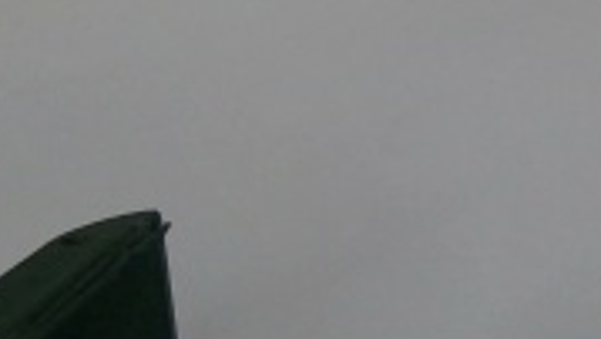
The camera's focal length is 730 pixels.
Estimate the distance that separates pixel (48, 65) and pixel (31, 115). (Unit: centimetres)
around 3.2 cm
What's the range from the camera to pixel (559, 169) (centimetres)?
around 23.3 cm
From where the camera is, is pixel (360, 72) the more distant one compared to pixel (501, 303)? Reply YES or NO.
YES
